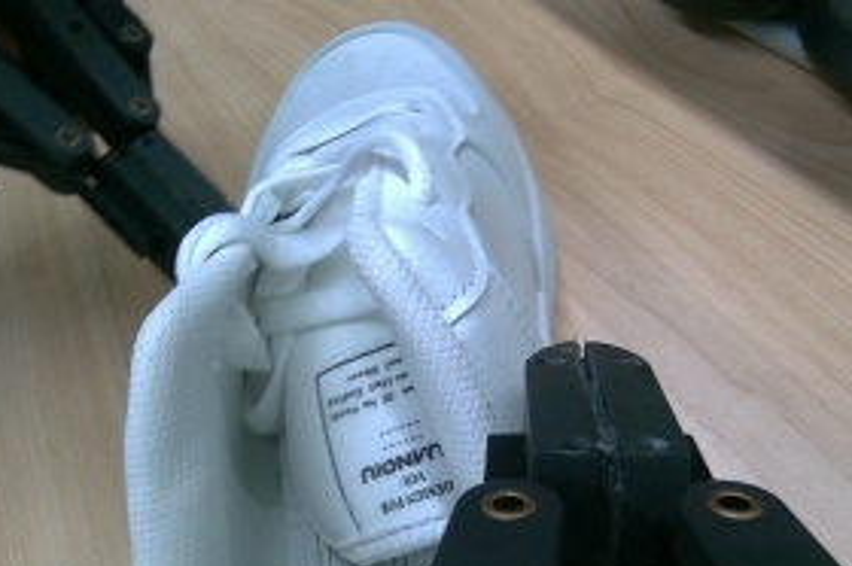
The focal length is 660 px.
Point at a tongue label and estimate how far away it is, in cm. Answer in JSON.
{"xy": [394, 473], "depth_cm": 15.0}
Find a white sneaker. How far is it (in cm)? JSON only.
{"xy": [387, 223], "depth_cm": 14.2}
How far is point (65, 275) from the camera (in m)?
0.291
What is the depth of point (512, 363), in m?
0.135
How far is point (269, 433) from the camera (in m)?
0.163
